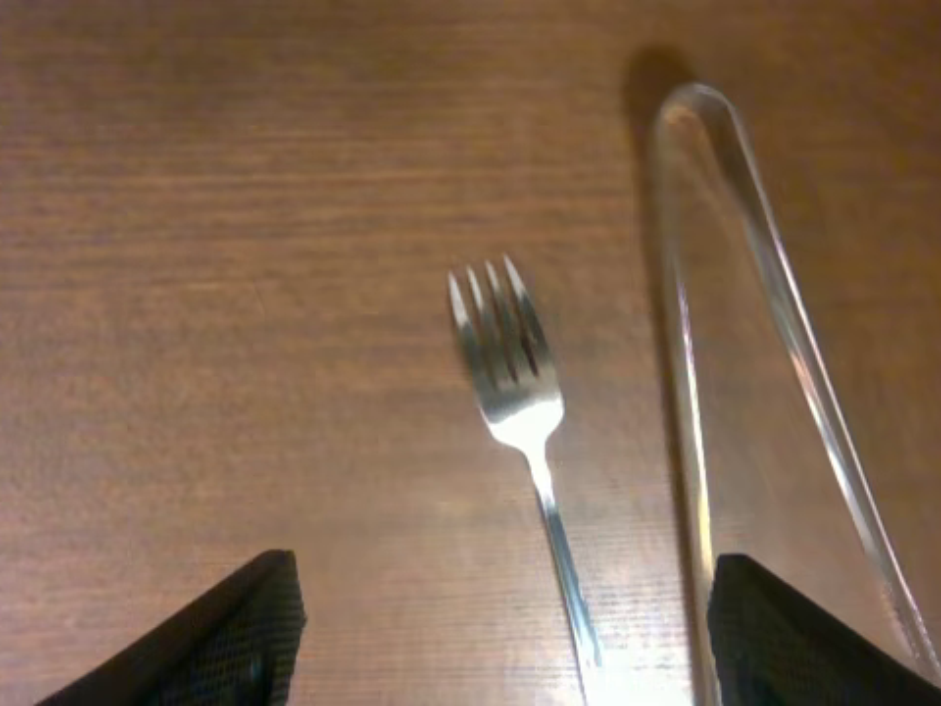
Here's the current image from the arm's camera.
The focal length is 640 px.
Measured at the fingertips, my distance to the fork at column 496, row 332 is 0.11 m.
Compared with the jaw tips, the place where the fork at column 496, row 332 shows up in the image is higher.
